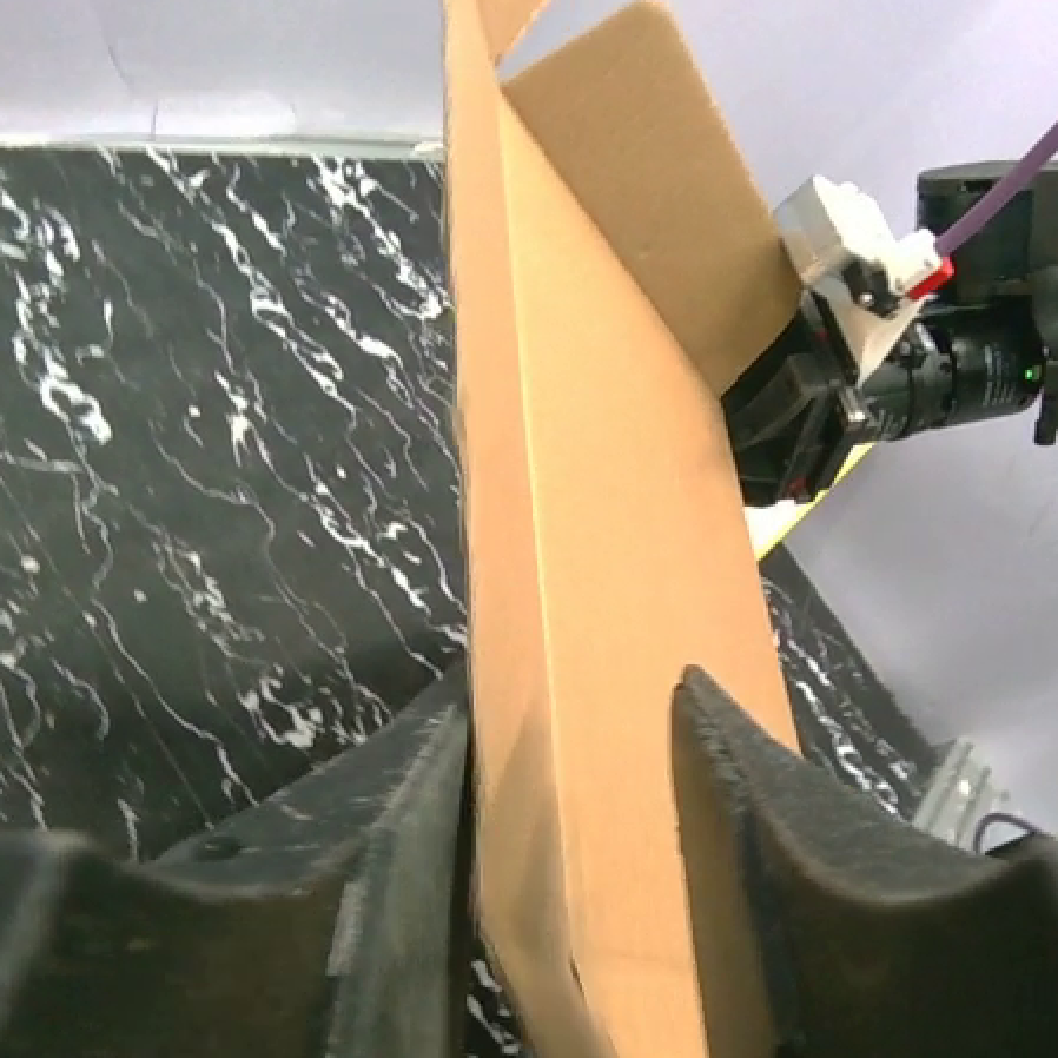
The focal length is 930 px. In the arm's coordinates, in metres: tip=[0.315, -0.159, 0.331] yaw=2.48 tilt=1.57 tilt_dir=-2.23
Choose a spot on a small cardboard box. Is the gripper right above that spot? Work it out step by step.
Small cardboard box: pixel (620, 274)
Spot straight below the gripper: (43, 1039)
Offset right in the picture ≈ 0.054 m
Offset up in the picture ≈ 0.231 m
Picture right, in the arm's axes = (cos(yaw), sin(yaw)) = (cos(2.48), sin(2.48)) = (-0.789, 0.614)
Picture up, in the arm's axes = (-sin(yaw), cos(yaw)) = (-0.614, -0.789)
Move = offset right × picture right + offset up × picture up = 0.054 × (-0.789, 0.614) + 0.231 × (-0.614, -0.789) = (-0.184, -0.149) m
Target = tip + move = (0.315, -0.159) + (-0.184, -0.149) = (0.131, -0.308) m
Length of the move = √((-0.184)² + (-0.149)²) = 0.237 m
Lined up (within 0.02 m)? 0.237 ≥ 0.02, so no
